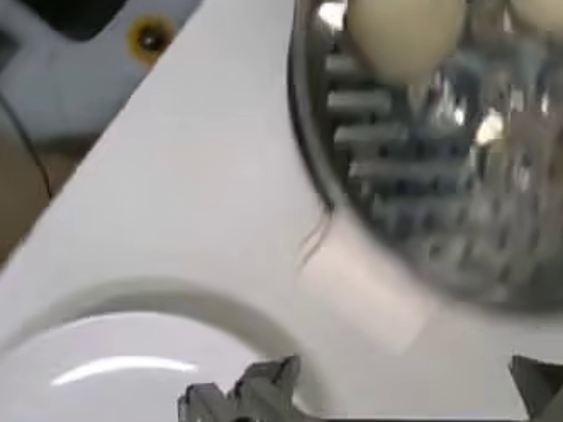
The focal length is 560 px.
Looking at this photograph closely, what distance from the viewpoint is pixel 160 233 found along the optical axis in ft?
1.679

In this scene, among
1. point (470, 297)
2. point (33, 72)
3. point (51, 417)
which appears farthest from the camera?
point (33, 72)

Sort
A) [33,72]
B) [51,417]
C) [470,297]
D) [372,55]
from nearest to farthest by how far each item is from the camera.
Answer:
[470,297]
[372,55]
[51,417]
[33,72]

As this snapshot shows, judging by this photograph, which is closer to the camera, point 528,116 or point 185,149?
point 528,116

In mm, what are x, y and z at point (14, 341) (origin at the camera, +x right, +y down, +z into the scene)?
(-218, 110, 506)

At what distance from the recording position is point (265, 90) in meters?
0.519

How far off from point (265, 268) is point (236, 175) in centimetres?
8.6

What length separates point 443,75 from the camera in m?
0.371

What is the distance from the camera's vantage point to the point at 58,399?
49.2 centimetres

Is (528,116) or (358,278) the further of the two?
(528,116)

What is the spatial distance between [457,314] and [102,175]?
33.8 centimetres

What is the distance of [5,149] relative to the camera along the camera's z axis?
4.217 feet

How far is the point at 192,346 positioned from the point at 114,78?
2.241 ft

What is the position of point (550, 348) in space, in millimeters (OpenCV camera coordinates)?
(256, 131, 497)

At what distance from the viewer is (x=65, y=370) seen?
489mm

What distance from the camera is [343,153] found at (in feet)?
1.201

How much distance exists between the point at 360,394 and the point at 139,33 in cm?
77.4

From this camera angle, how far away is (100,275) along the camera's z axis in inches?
20.08

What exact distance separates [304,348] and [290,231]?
4.19 inches

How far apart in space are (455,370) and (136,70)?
0.777 metres

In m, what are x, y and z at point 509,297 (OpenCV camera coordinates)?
(0.139, 0.053, 0.325)

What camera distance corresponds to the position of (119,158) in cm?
51.6
